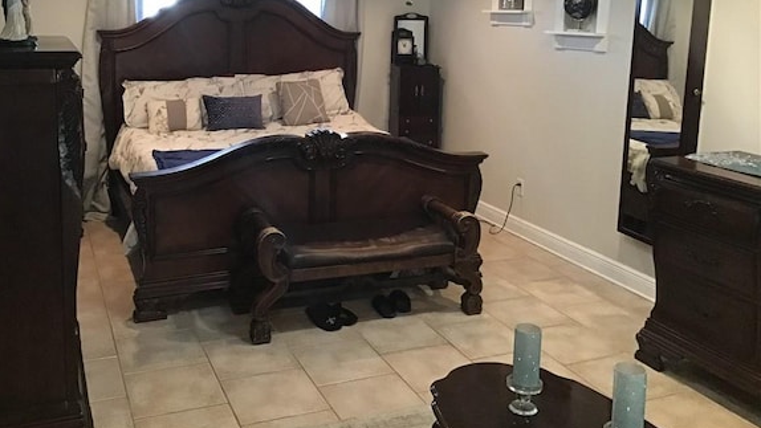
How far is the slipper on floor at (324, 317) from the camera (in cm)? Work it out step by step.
Opposite edges: (305, 311), (340, 311)
True span ≈ 18.1 cm
Span in pixels = 340 - 305 = 35 px
Focal length ≈ 730 px
Distance from the camera = focal length · true span / span in pixels = 730 · 18.1 / 35 = 377.5 cm
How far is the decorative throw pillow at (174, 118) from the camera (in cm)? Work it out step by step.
Opposite edges: (148, 116), (200, 115)
True span ≈ 36.0 cm
Span in pixels = √((200 - 148)² + (116 - 115)²) = 52 px
Distance from the camera = focal length · true span / span in pixels = 730 · 36.0 / 52 = 505.4 cm
